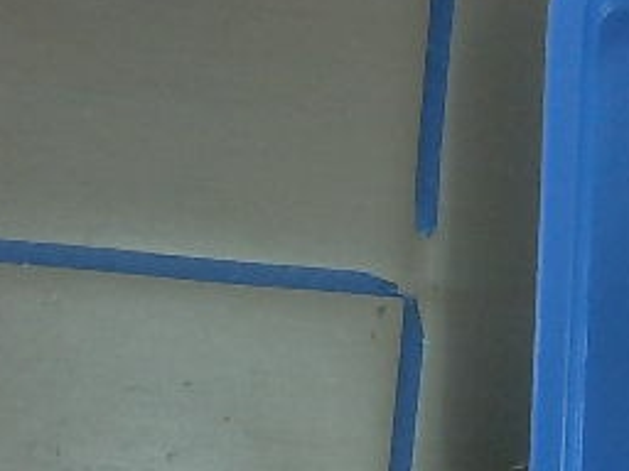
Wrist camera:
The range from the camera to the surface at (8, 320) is 20.3 inches.
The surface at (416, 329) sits 19.5 inches from the camera.
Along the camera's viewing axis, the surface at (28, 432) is 20.2 inches out.
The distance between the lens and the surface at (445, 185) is 19.5 inches.
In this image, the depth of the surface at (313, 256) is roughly 19.7 inches.
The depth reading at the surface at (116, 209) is 20.1 inches.
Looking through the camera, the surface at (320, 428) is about 19.7 inches away.
